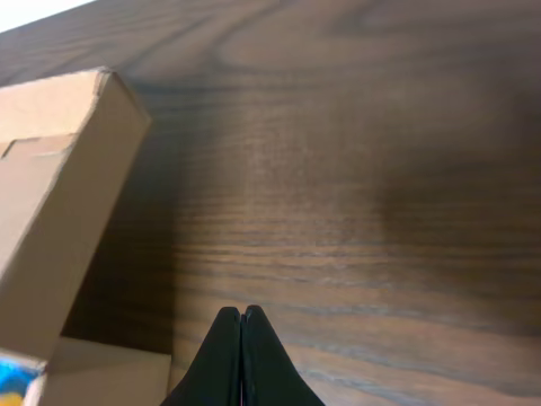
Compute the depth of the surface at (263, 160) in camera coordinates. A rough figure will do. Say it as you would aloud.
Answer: Twenty-five centimetres
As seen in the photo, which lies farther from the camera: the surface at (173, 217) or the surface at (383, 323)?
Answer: The surface at (173, 217)
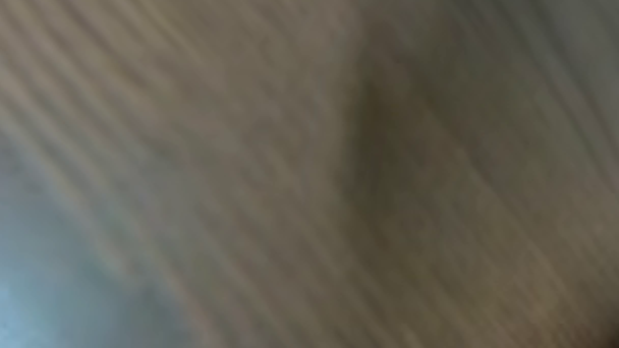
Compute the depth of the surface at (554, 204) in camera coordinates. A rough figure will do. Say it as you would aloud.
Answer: Thirty centimetres
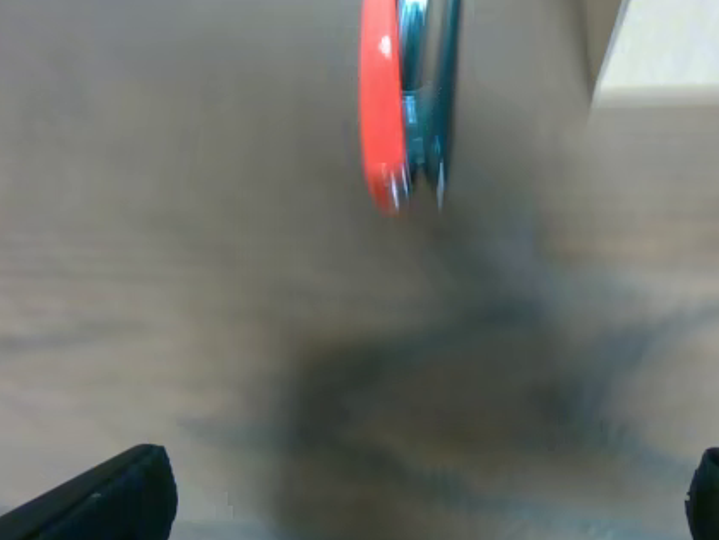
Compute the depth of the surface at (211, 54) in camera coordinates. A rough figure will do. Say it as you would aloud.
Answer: Twenty-five centimetres
